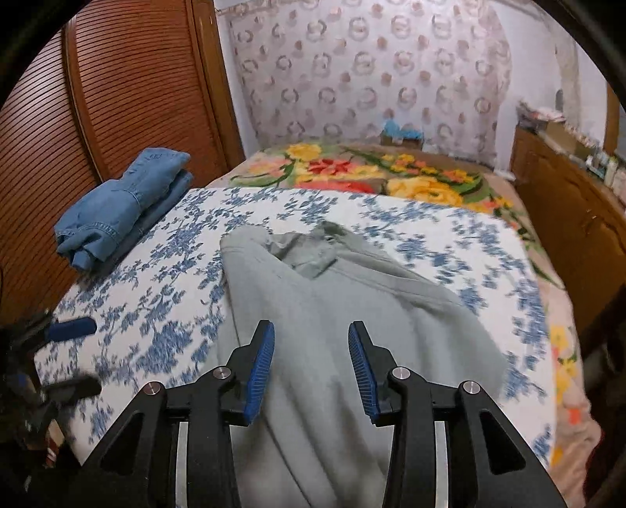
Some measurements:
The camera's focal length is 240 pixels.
<question>What's the depth of point (x=231, y=369) in this frame?</question>
<answer>~7.7cm.</answer>
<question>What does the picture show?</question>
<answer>Two black gripper jaws with blue pads face a grey garment on a blue-and-white floral cloth, with folded denim to the left and a colourful floral bedspread behind.</answer>
<question>From the camera, how far is the grey-green soft cotton pants seen at (x=344, y=313)?</question>
<answer>~16.8cm.</answer>
<question>Looking from the camera, how much further away is point (x=418, y=123) than point (x=478, y=272)?</question>
<answer>~127.5cm.</answer>
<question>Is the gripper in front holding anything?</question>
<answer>No, its jaws are open with nothing gripped between them.</answer>
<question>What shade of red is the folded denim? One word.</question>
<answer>Blue</answer>
<question>Compute the norm of the vector from the grey-green soft cotton pants seen at (x=344, y=313) to point (x=143, y=165).</question>
<answer>~45.5cm.</answer>
